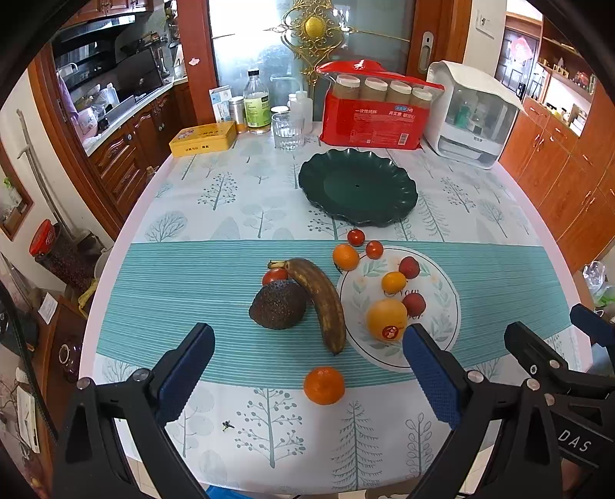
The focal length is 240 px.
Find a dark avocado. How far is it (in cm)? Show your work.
Pixel: (278, 305)
Endpoints: (268, 328), (292, 280)
Size in the image = √((292 − 268)² + (328 − 280)²) = 54 px
Physical size ≈ 6.5 cm
Distance from the camera = focal length × physical size ÷ size in the image = 240 × 6.5 ÷ 54 = 28.9 cm
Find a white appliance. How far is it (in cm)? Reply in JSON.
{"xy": [471, 122], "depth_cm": 46.6}
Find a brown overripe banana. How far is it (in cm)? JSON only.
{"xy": [310, 278], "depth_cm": 31.2}
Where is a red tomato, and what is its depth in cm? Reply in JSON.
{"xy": [355, 236], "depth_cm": 36.7}
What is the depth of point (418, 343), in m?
0.09
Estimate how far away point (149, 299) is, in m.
0.32
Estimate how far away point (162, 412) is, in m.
0.06
